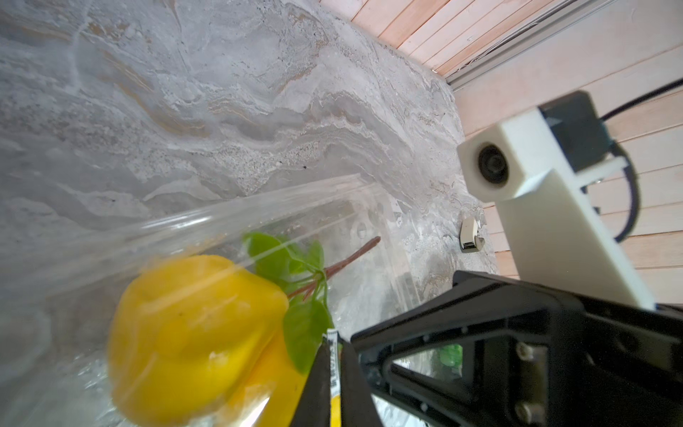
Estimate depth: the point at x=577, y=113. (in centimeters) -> about 9.0 centimetres
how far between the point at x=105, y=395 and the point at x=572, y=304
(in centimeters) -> about 19.0 centimetres
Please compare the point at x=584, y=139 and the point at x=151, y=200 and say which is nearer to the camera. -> the point at x=584, y=139
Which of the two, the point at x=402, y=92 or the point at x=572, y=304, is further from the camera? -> the point at x=402, y=92
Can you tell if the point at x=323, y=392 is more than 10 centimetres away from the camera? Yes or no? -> no
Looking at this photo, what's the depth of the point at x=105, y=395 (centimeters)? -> about 10.1 centimetres
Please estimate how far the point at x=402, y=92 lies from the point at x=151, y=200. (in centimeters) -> about 36.1 centimetres
